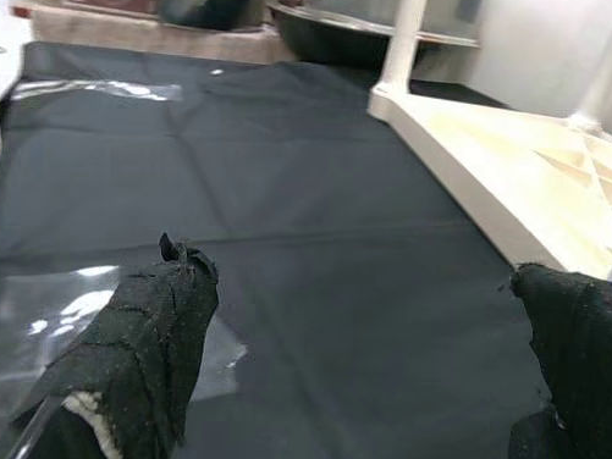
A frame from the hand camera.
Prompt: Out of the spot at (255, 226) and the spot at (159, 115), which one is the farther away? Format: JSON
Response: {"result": "spot at (159, 115)"}

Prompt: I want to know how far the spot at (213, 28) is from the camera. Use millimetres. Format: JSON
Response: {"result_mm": 1001}

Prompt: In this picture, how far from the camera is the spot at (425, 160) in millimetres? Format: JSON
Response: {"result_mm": 510}

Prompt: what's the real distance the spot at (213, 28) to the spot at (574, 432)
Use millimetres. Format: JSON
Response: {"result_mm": 1046}

